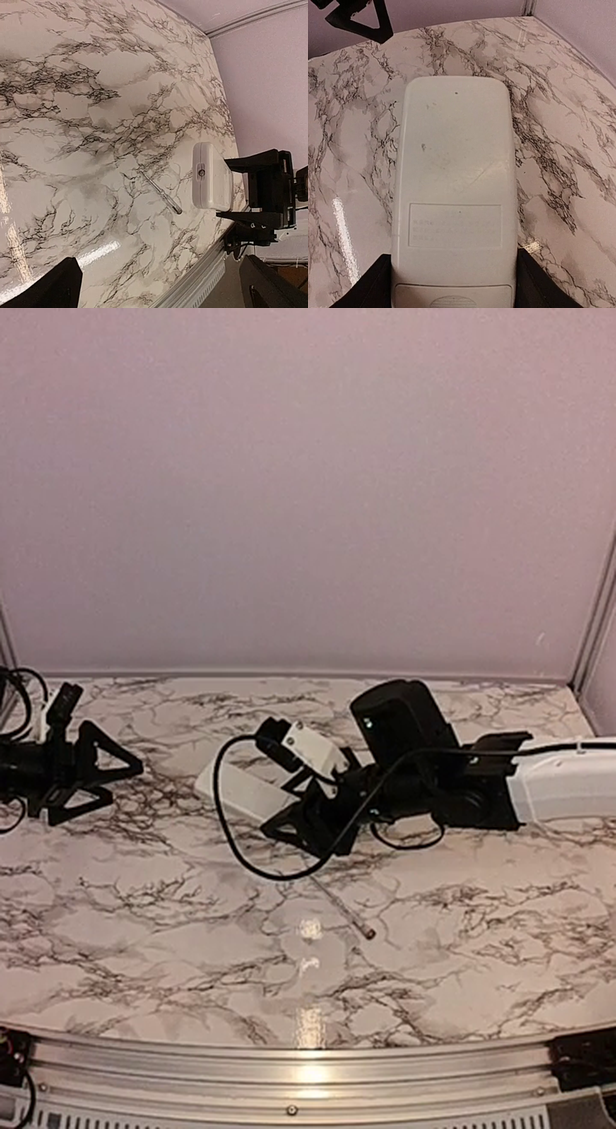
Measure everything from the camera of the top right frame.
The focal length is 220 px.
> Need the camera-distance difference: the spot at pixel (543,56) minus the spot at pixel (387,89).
It's 3.4 inches deeper.
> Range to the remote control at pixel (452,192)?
It's 3.5 inches away.
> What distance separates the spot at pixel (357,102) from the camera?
It's roughly 13.8 inches from the lens.
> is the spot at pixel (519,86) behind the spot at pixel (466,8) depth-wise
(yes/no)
No.
